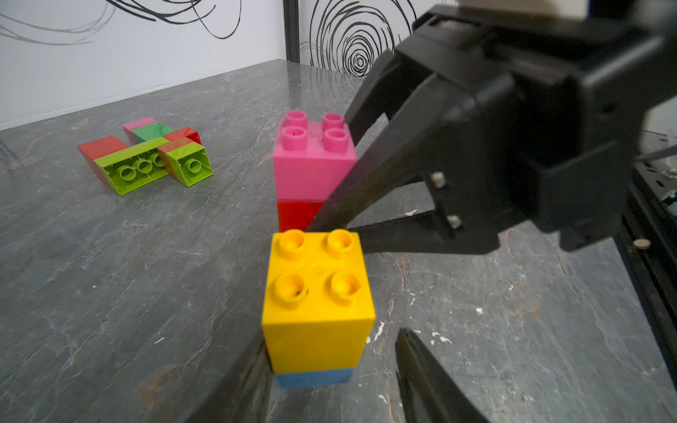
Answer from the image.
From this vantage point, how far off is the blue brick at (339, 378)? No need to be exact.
I'd estimate 10 cm.
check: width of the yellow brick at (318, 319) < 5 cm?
yes
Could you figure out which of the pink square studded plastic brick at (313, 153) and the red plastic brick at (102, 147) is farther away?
The red plastic brick is more distant.
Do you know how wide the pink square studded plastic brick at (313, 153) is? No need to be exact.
3 cm wide.
